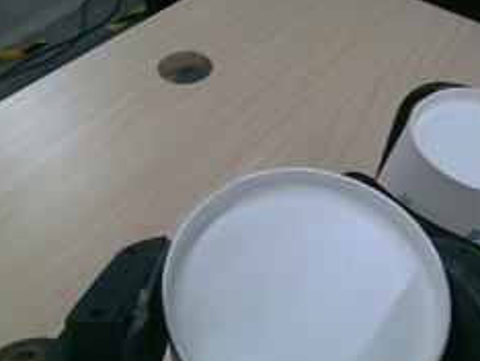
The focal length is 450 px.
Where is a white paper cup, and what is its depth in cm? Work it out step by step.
Pixel: (306, 292)
Opposite edges: (170, 335), (449, 317)
Apparent size = √((449 − 170)² + (335 − 317)²) = 280 px
True size ≈ 4.9 cm
Depth = focal length × true size / apparent size = 450 × 4.9 / 280 = 7.9 cm
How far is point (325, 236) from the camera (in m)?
0.089
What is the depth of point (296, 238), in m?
0.088
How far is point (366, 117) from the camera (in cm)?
36.8
